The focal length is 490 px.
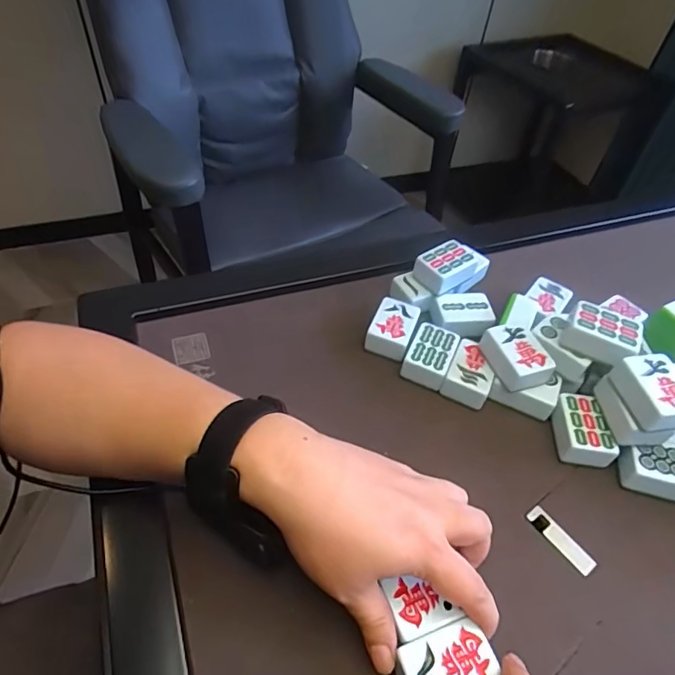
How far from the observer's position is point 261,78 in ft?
3.11

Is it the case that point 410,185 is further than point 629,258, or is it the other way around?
point 410,185

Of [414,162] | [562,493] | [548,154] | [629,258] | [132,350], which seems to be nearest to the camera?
[132,350]

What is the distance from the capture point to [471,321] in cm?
45.5

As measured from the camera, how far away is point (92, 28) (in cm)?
82.3

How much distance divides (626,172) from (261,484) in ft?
5.89

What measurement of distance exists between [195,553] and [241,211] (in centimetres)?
89.4

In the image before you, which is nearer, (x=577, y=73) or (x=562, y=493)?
(x=562, y=493)

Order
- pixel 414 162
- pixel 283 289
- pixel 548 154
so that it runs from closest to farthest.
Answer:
1. pixel 283 289
2. pixel 548 154
3. pixel 414 162

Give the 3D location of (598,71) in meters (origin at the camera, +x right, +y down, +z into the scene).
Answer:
(0.845, -0.859, 1.578)

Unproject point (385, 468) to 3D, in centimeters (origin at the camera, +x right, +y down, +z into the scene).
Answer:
(2.8, 7.7, 28.7)

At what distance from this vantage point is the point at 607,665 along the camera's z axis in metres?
0.30

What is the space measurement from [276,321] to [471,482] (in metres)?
0.26

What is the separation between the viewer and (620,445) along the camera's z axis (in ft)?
1.23

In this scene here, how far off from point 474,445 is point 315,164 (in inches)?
37.42

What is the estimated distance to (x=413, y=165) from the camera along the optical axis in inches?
67.90

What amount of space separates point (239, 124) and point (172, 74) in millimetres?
162

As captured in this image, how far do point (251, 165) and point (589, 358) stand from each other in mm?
847

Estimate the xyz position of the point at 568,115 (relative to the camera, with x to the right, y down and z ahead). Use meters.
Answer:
(0.644, -0.621, 1.363)

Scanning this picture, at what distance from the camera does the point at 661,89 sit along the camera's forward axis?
1.39 metres

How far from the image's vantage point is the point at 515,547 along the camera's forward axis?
347 mm

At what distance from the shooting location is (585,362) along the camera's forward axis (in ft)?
1.30

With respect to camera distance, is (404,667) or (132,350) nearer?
(404,667)
